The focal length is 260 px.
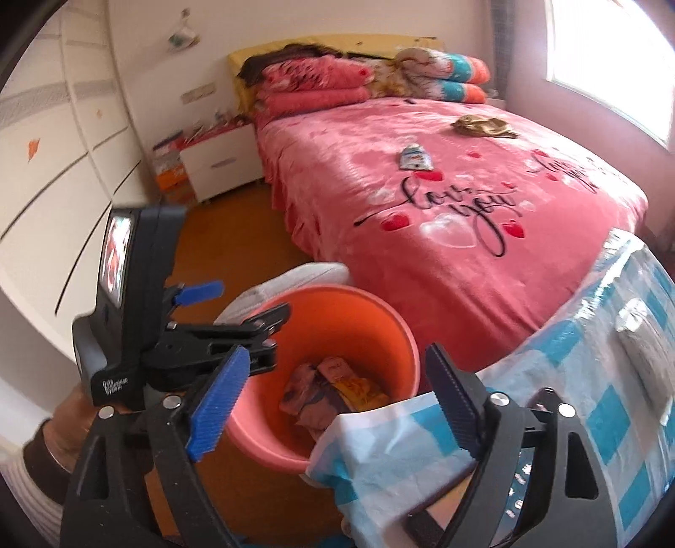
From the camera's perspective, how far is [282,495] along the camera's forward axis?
20.88 inches

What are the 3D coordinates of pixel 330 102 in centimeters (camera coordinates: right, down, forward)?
(-5.8, -103.4, 126.8)

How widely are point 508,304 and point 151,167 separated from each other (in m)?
2.19

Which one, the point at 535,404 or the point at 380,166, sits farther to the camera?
the point at 380,166

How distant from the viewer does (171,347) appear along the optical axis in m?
0.12

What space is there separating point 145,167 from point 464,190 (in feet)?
6.65

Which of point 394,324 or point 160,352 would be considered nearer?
point 160,352

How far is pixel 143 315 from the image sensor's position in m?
0.10

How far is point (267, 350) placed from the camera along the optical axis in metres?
0.15

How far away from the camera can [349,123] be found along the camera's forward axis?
1.02 metres

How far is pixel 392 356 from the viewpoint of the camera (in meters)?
0.31

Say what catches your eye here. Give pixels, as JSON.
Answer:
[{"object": "counter", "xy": [612, 405]}]

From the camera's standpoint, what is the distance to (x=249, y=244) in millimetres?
1244

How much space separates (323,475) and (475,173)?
2.342ft

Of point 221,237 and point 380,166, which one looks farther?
point 221,237

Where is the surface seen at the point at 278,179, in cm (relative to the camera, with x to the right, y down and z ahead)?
(-25.2, -40.6, 98.5)

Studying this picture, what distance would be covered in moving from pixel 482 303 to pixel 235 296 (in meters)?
0.96

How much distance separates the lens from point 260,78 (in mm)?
1110
